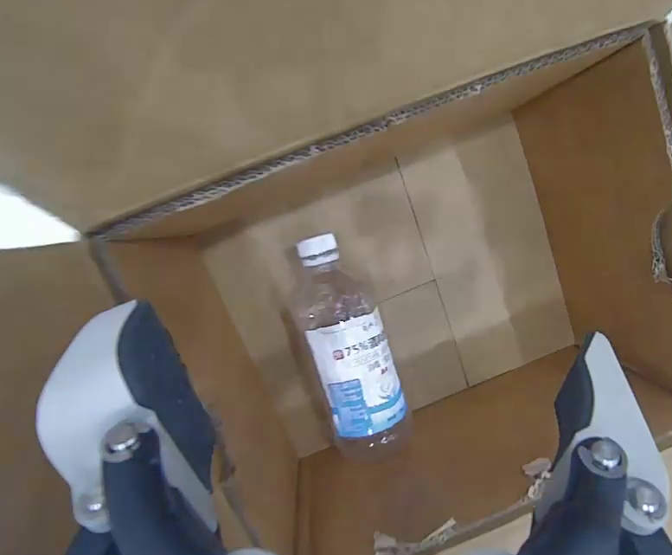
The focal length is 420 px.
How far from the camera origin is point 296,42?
0.143 meters

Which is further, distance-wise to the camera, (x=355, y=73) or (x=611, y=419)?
(x=355, y=73)

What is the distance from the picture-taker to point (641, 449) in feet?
0.264

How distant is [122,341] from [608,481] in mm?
108

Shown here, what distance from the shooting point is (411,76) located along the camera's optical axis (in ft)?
0.581

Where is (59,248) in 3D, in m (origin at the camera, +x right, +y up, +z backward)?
(-0.113, 0.012, -0.176)

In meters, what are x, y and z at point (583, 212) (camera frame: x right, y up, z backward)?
(0.192, 0.051, -0.309)

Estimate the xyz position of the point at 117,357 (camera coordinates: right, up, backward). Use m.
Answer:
(-0.049, -0.018, -0.094)

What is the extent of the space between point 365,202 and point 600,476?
29.9cm

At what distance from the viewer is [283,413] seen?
14.63 inches

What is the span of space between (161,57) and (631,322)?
1.080 ft

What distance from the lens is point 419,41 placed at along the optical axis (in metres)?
0.162

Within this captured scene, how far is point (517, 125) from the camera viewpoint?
34.9 centimetres

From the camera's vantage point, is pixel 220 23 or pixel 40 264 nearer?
pixel 220 23

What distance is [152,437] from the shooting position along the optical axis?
3.34 inches

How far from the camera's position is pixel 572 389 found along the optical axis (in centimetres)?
10.2

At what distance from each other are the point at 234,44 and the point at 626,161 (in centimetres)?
24.9

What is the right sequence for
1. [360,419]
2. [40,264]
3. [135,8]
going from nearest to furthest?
[135,8]
[40,264]
[360,419]

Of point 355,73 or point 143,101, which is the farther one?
point 355,73

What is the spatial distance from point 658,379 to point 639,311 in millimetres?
53

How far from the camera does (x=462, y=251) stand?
362 mm

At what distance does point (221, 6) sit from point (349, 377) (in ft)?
0.804

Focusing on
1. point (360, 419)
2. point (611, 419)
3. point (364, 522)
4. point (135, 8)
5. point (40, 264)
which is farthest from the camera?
point (360, 419)
